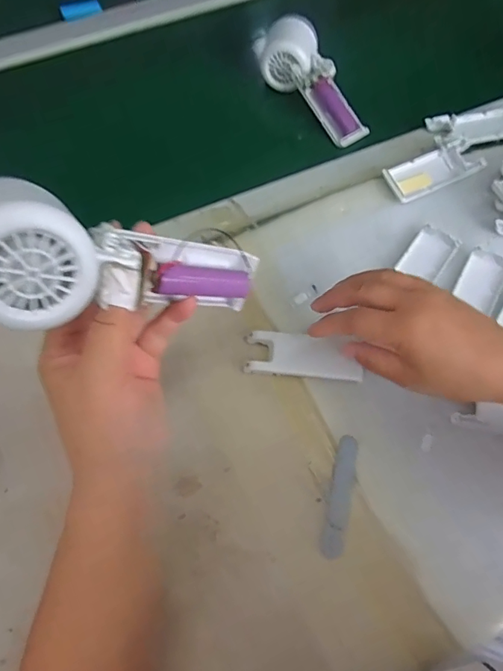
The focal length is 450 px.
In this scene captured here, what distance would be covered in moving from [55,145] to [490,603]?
76.6 cm

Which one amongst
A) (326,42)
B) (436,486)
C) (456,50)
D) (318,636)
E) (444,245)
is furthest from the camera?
(326,42)

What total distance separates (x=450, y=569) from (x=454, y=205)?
0.343 metres

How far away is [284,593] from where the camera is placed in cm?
33.2

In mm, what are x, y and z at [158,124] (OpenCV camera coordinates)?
(-147, -328, 735)

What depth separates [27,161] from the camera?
682 millimetres

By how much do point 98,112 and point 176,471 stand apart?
58.8 centimetres

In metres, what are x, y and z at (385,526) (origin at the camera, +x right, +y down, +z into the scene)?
(0.106, 0.153, 0.351)

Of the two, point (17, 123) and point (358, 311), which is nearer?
point (358, 311)

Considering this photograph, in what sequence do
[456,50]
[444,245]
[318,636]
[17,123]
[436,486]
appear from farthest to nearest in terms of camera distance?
[456,50] → [17,123] → [444,245] → [436,486] → [318,636]

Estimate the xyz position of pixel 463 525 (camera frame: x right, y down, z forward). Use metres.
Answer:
(0.168, 0.152, 0.354)

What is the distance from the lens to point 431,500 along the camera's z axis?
0.361m

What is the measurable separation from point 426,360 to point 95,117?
24.90 inches

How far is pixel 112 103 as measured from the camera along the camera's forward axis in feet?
2.311

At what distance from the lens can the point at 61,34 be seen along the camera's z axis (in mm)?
663

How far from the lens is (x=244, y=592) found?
0.331 metres

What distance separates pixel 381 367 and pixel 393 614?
0.186 meters

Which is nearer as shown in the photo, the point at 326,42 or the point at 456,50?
the point at 456,50

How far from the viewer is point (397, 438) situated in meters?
0.377

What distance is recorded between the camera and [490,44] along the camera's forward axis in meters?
0.686

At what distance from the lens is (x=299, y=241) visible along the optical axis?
46.5cm

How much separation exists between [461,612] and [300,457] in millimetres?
161

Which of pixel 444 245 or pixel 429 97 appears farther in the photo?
pixel 429 97
